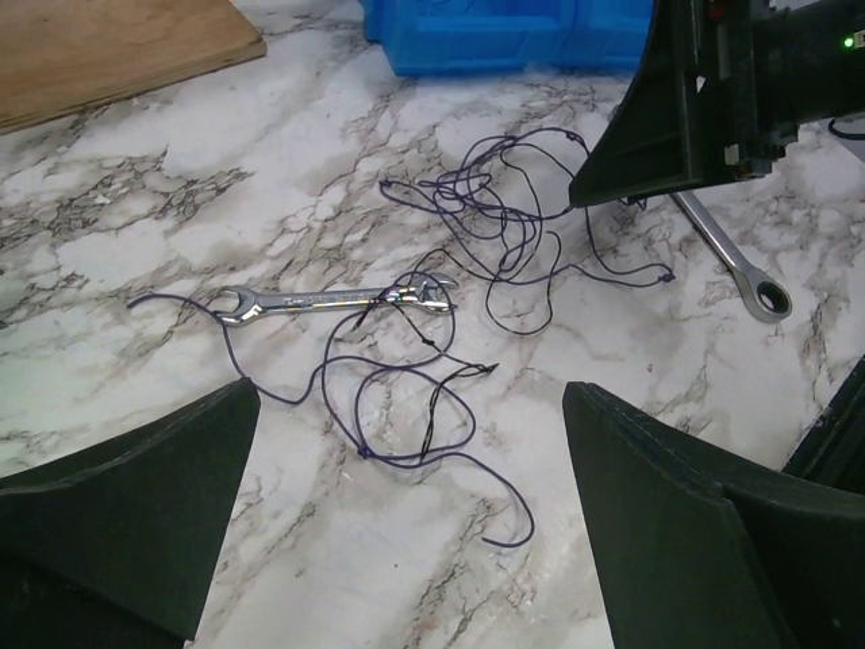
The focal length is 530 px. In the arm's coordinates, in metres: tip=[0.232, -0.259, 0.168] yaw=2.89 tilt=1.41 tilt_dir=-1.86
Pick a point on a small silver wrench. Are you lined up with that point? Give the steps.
Small silver wrench: at (425, 294)
Where the gripper would land if it went straight down: (357, 508)
Error right in the image ≈ 0.032 m
Error up in the image ≈ 0.135 m
Image right, in the arm's axes = (cos(yaw), sin(yaw)) = (cos(2.89), sin(2.89)) = (-0.969, 0.249)
Image up, in the arm's axes = (-sin(yaw), cos(yaw)) = (-0.249, -0.969)
Move = error right · image right + error up · image up = 0.032 · (-0.969, 0.249) + 0.135 · (-0.249, -0.969) = (-0.065, -0.123) m
New position = tip + move = (0.232, -0.259) + (-0.065, -0.123) = (0.167, -0.382) m
Distance to move = √((-0.065)² + (-0.123)²) = 0.139 m
Lined up (within 0.02 m)? 0.139 ≥ 0.02, so no
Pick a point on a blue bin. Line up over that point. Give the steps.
Blue bin: at (427, 37)
Where the gripper would land if it went straight down: (357, 508)
Error right in the image ≈ 0.020 m
Error up in the image ≈ 0.327 m
Image right, in the arm's axes = (cos(yaw), sin(yaw)) = (cos(2.89), sin(2.89)) = (-0.969, 0.249)
Image up, in the arm's axes = (-sin(yaw), cos(yaw)) = (-0.249, -0.969)
Move = error right · image right + error up · image up = 0.020 · (-0.969, 0.249) + 0.327 · (-0.249, -0.969) = (-0.101, -0.312) m
New position = tip + move = (0.232, -0.259) + (-0.101, -0.312) = (0.131, -0.571) m
Distance to move = √((-0.101)² + (-0.312)²) = 0.328 m
Lined up before moving (within 0.02 m)? 0.328 ≥ 0.02, so no
